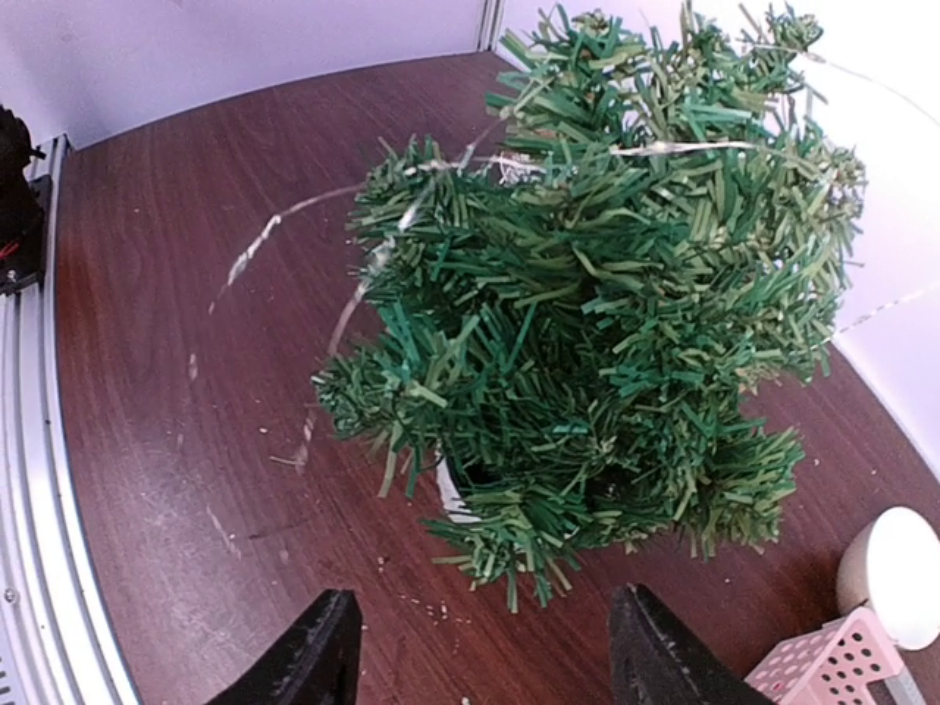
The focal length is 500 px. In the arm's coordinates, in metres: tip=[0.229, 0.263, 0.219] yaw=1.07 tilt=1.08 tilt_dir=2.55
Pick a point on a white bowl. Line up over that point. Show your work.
White bowl: at (876, 558)
Going straight down, the gripper lands at: (429, 655)
Error right in the picture ≈ 0.310 m
Error up in the picture ≈ 0.023 m
Picture right, in the arm's axes = (cos(yaw), sin(yaw)) = (cos(1.07), sin(1.07)) = (0.480, 0.877)
Picture up, in the arm's axes = (-sin(yaw), cos(yaw)) = (-0.877, 0.480)
Move = error right · picture right + error up · picture up = 0.310 · (0.480, 0.877) + 0.023 · (-0.877, 0.480) = (0.129, 0.283) m
Target = tip + move = (0.229, 0.263) + (0.129, 0.283) = (0.358, 0.546) m
Length of the move = √(0.129² + 0.283²) = 0.311 m
Lined up before the move (within 0.02 m)? 0.311 ≥ 0.02, so no
